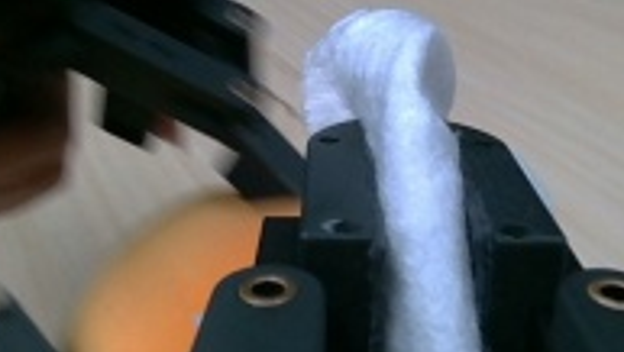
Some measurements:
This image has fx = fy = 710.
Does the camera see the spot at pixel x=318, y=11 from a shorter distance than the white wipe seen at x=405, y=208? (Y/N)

N

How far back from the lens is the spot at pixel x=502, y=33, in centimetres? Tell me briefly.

Seen from the camera, the spot at pixel x=502, y=33 lies at a depth of 47.2 cm.

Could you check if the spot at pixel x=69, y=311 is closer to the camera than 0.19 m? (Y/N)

N

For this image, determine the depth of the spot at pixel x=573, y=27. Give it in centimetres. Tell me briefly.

The estimated depth of the spot at pixel x=573, y=27 from the camera is 46.5 cm.

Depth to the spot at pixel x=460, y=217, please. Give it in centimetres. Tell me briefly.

The camera sees the spot at pixel x=460, y=217 at a depth of 8.8 cm.

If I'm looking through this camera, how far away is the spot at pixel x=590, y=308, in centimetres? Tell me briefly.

Measured from the camera, the spot at pixel x=590, y=308 is 6.6 cm away.

